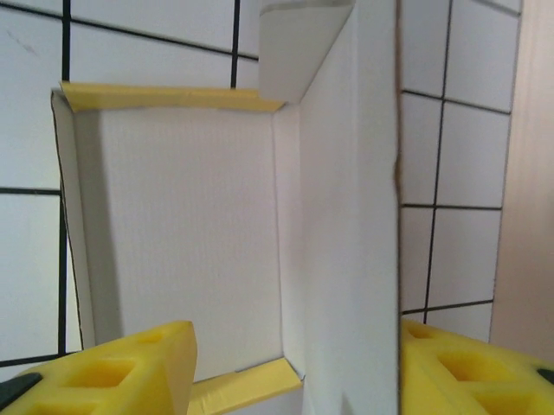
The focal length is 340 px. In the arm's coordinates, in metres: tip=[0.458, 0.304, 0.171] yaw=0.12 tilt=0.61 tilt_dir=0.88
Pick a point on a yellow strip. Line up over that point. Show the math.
Yellow strip: pixel (85, 97)
Going straight down, the gripper lands at: (179, 251)
Offset right in the picture ≈ -0.050 m
Offset up in the picture ≈ 0.093 m
Picture right, in the arm's axes = (cos(yaw), sin(yaw)) = (cos(0.12), sin(0.12)) = (0.993, 0.120)
Picture up, in the arm's axes = (-sin(yaw), cos(yaw)) = (-0.120, 0.993)
Move = offset right * picture right + offset up * picture up = -0.050 * (0.993, 0.120) + 0.093 * (-0.120, 0.993) = (-0.061, 0.086) m
Goal = tip + move = (0.458, 0.304) + (-0.061, 0.086) = (0.397, 0.390) m
Distance to move = sqrt((-0.061)^2 + 0.086^2) = 0.105 m
Lined up to begin with (within 0.02 m)? 0.105 >= 0.02, so no
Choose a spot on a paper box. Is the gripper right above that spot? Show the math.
Paper box: pixel (235, 212)
Going straight down, the gripper lands at: (179, 251)
Offset right in the picture ≈ 0.040 m
Offset up in the picture ≈ 0.025 m
Picture right, in the arm's axes = (cos(yaw), sin(yaw)) = (cos(0.12), sin(0.12)) = (0.993, 0.120)
Picture up, in the arm's axes = (-sin(yaw), cos(yaw)) = (-0.120, 0.993)
Move = offset right * picture right + offset up * picture up = 0.040 * (0.993, 0.120) + 0.025 * (-0.120, 0.993) = (0.037, 0.030) m
Goal = tip + move = (0.458, 0.304) + (0.037, 0.030) = (0.495, 0.334) m
Distance to move = sqrt(0.037^2 + 0.030^2) = 0.048 m
Lined up (within 0.02 m)? 0.048 >= 0.02, so no
